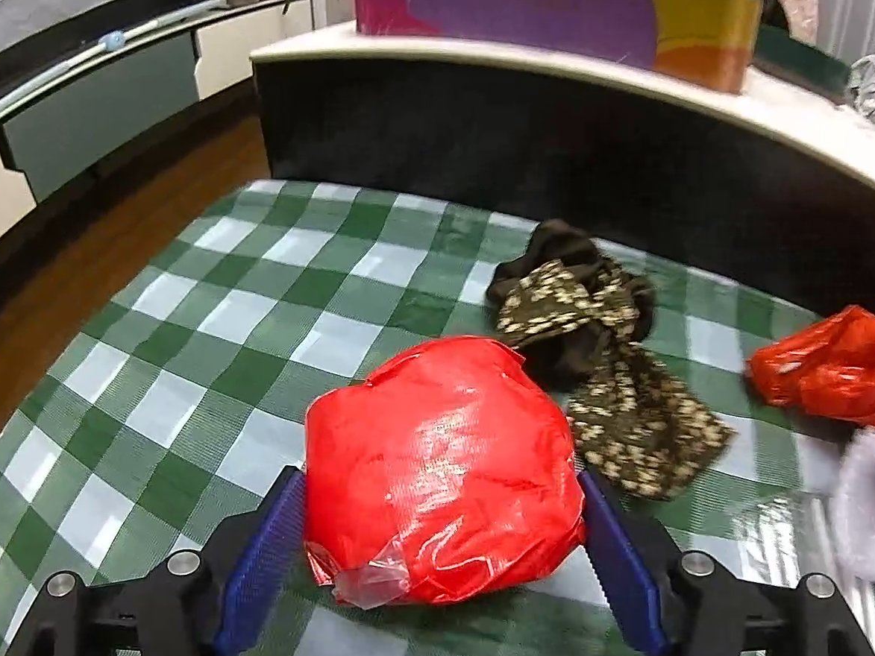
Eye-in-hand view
If only the left half of the picture were blacked out, would the leopard-print bow located at (639, 425) be mostly blacked out too?
No.
If the leopard-print bow located at (639, 425) must leave the photo by the nearest side, which way does it travel, right or left?
Right.
